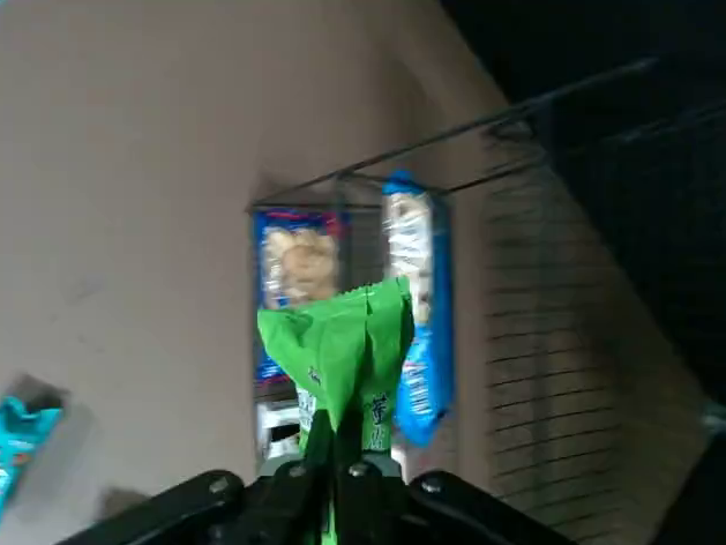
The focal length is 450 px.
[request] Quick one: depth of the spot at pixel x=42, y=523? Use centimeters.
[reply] about 46.2 centimeters
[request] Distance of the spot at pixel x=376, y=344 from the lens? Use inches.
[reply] about 5.8 inches
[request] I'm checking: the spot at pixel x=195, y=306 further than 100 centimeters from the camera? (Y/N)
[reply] N
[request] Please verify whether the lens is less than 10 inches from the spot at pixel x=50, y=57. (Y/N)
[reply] N
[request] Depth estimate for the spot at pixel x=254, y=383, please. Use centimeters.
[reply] about 54.0 centimeters
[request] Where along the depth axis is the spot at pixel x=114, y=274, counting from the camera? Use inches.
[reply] about 19.2 inches
